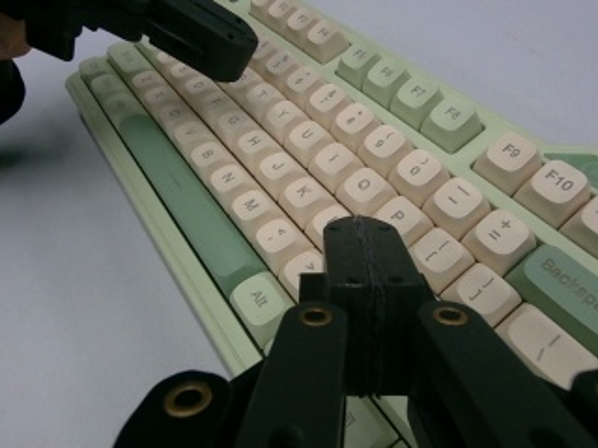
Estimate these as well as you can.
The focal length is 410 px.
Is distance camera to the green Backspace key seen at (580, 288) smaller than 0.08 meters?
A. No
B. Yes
A.
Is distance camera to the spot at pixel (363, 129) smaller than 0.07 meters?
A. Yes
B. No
B.
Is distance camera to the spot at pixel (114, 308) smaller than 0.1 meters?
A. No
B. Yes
A.
